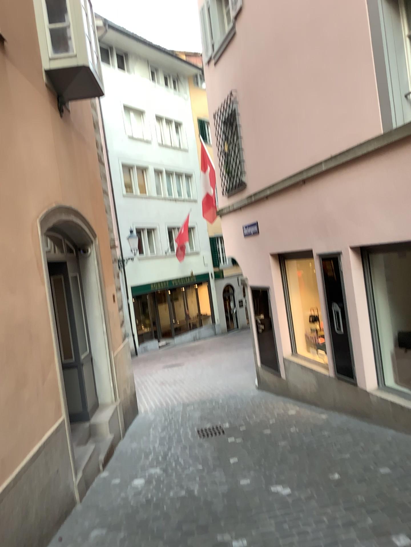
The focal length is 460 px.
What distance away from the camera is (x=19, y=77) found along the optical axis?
410cm

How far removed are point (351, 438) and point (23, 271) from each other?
12.2 ft

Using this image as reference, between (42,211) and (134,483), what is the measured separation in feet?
9.25

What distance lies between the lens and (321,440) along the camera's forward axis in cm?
498

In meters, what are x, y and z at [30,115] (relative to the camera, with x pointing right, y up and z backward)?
(-1.64, 1.46, -4.24)

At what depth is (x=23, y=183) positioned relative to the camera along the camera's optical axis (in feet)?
12.8

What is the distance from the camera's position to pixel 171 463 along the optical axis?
4.97 metres

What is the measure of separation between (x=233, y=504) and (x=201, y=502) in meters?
0.30

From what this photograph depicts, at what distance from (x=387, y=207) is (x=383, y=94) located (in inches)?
43.9

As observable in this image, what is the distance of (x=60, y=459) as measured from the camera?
397 cm

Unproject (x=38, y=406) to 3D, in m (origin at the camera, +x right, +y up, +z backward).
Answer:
(-1.34, -1.07, -3.63)

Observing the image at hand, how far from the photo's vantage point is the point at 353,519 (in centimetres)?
324

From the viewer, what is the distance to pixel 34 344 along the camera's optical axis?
145 inches

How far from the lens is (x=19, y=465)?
305 centimetres

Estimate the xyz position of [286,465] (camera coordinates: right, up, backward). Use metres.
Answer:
(0.79, -1.91, -4.48)

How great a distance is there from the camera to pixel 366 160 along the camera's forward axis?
189 inches
